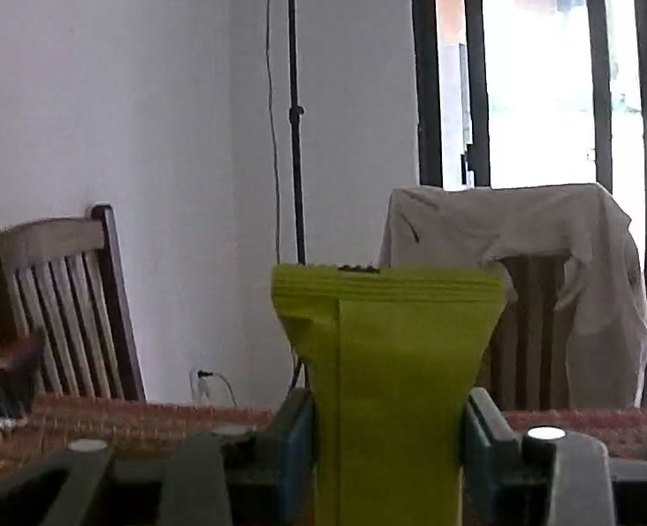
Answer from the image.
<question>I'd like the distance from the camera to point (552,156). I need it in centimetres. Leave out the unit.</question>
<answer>204</answer>
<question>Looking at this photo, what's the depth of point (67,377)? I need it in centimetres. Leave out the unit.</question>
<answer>113</answer>
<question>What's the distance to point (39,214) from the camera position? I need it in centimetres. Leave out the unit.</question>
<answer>114</answer>
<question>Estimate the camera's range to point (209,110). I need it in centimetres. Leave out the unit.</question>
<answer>191</answer>
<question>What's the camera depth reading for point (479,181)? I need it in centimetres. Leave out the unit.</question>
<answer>202</answer>
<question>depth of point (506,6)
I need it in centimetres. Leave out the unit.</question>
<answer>202</answer>
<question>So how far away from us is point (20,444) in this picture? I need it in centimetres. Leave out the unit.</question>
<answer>69</answer>
